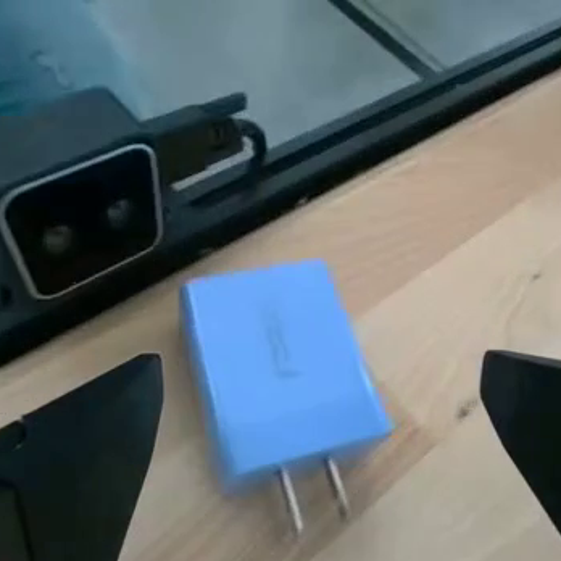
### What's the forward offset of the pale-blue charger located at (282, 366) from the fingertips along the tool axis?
2.7 cm

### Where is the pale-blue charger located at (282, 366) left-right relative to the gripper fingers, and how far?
left by 1.0 cm

